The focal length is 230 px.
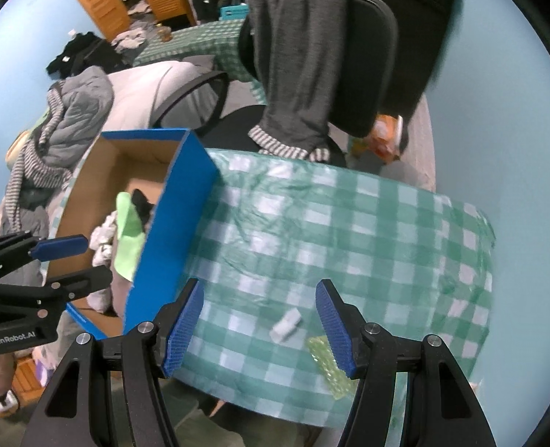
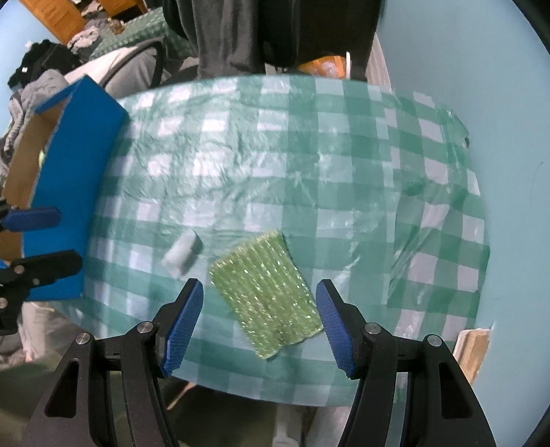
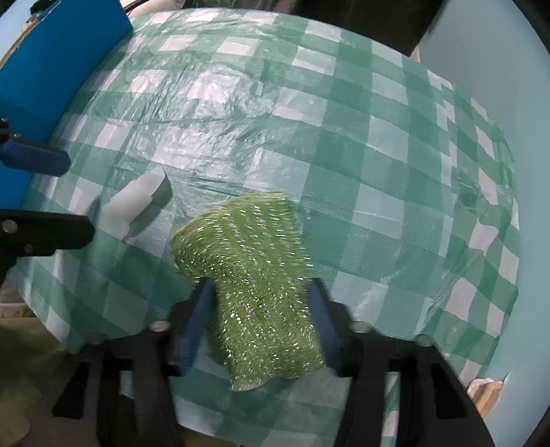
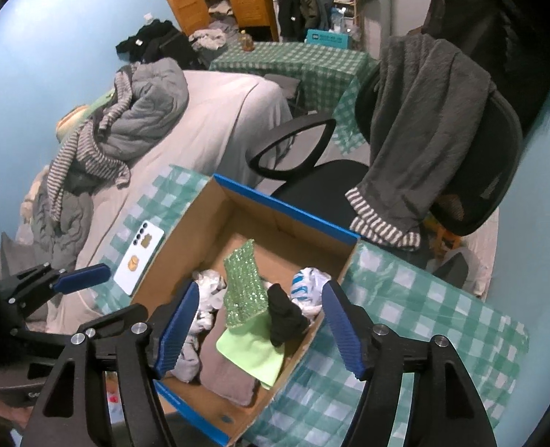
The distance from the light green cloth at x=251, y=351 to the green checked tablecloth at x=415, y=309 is 26.0 centimetres.
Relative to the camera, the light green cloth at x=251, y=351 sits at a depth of 27.5 centimetres.
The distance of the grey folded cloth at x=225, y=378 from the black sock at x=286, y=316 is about 14.6 centimetres.
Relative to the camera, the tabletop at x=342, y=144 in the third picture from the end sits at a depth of 22.6 centimetres.
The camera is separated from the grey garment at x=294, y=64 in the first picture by 45.1 centimetres.
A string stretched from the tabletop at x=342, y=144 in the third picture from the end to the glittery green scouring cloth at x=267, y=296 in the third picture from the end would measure 17.2 centimetres.
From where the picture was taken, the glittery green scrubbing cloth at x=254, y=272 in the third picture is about 11.2 centimetres away.
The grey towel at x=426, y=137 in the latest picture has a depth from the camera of 40.3 centimetres.
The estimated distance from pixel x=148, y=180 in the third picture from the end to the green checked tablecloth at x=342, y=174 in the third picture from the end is 22.7 centimetres.
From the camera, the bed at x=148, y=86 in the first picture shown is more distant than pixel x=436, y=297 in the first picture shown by 60.6 centimetres.
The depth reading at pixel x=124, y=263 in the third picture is 12.3 centimetres.
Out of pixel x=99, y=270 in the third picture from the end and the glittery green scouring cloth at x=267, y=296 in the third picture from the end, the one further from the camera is pixel x=99, y=270 in the third picture from the end.
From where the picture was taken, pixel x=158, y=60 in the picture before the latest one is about 15.1 centimetres away.
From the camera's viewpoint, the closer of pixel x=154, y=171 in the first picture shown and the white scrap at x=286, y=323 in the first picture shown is the white scrap at x=286, y=323 in the first picture shown.
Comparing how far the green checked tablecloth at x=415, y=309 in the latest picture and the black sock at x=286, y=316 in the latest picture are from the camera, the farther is the green checked tablecloth.
